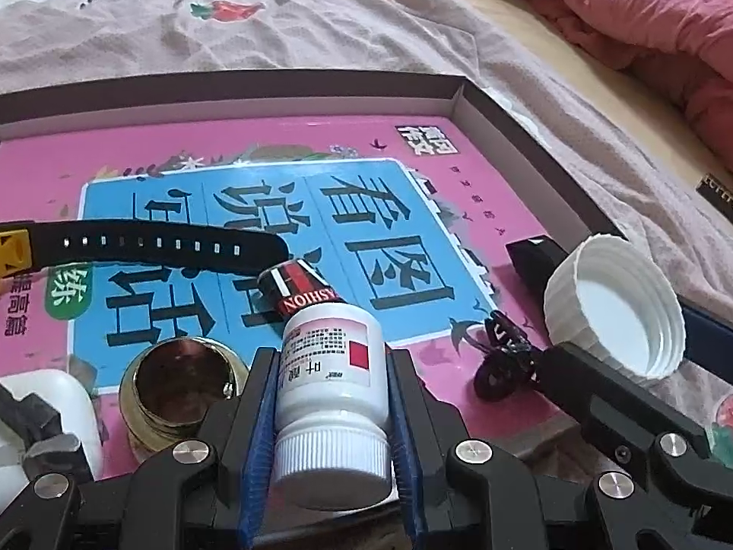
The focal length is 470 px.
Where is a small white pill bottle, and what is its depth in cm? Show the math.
Location: (331, 389)
Opposite edges: (277, 398), (388, 398)
Apparent span = 388 - 277 = 111 px
True span ≈ 2.4 cm
Depth = focal length × true span / apparent span = 470 × 2.4 / 111 = 10.2 cm
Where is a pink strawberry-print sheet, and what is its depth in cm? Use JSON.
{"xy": [117, 9], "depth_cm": 36.1}
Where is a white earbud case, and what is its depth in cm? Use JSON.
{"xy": [3, 434], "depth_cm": 9.6}
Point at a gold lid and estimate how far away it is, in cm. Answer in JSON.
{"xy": [182, 389], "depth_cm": 11.7}
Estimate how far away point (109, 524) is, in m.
0.062
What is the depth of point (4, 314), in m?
0.144
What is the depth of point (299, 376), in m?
0.102
